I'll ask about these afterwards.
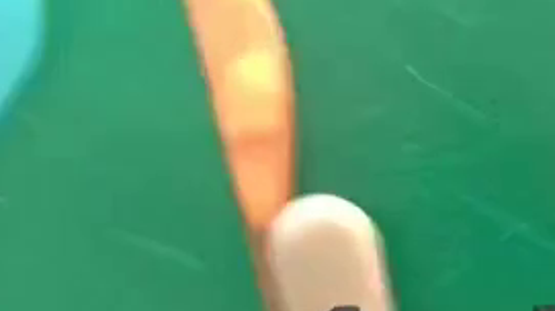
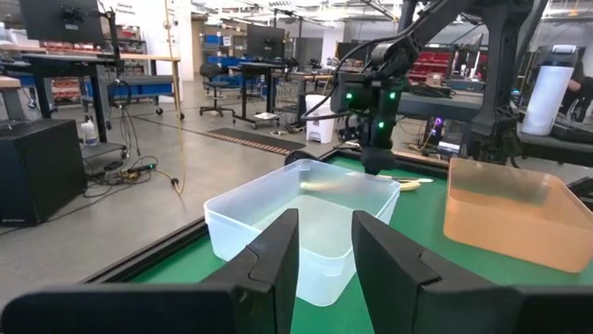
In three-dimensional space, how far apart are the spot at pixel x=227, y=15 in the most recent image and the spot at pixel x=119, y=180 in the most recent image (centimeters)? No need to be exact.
It's about 435 cm.
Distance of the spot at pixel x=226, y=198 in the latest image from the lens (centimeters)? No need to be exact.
The camera is 39 cm from the spot at pixel x=226, y=198 in the latest image.
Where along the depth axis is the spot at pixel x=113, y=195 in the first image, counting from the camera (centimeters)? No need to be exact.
The spot at pixel x=113, y=195 in the first image sits about 14 cm away.
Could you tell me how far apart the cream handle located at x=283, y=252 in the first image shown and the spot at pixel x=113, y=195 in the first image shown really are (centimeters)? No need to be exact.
Straight line: 4 cm.
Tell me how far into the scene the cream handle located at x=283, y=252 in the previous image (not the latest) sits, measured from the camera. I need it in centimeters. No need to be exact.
It's 12 cm away.
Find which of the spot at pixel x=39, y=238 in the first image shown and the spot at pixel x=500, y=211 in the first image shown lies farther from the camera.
I think the spot at pixel x=39, y=238 in the first image shown.
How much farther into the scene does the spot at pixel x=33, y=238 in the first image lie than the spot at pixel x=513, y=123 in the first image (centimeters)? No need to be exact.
The spot at pixel x=33, y=238 in the first image is 3 cm farther back.
